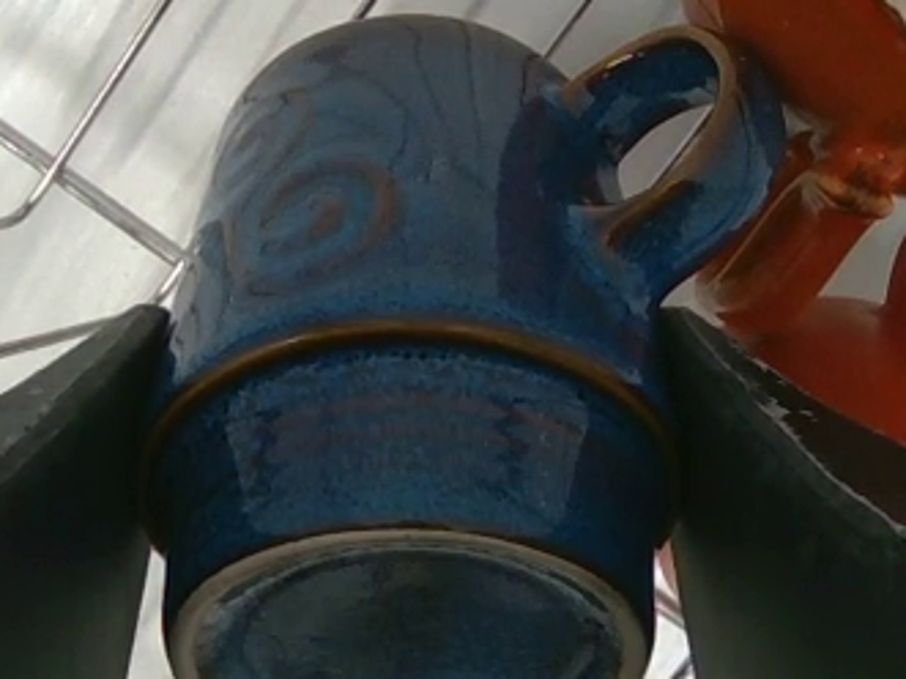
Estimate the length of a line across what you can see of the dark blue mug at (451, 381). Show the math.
Real size ≈ 5.7 cm
Edges: (174, 308), (671, 440)
Size in pixels = √((671 - 174)² + (440 - 308)²) = 514 px
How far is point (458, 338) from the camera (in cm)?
10.3
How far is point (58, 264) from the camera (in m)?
0.224
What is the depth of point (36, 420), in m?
0.100
